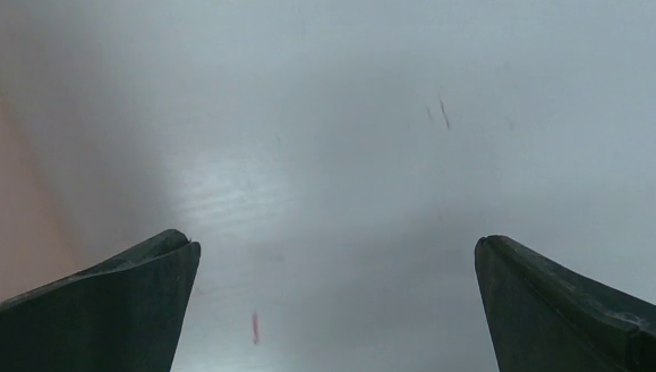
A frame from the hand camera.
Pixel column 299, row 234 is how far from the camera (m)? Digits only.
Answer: 0.255
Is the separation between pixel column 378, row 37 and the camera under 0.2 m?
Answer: No.
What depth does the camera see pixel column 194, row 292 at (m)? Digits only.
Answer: 0.250
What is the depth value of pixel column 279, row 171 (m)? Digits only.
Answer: 0.257
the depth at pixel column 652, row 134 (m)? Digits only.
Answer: 0.265
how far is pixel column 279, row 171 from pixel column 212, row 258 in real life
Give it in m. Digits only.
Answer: 0.056
